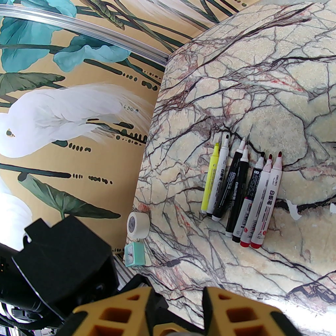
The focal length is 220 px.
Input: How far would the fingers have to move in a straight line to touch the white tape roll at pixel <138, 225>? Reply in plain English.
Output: Measured at the fingertips, my distance to the white tape roll at pixel <138, 225> is 17.7 inches.
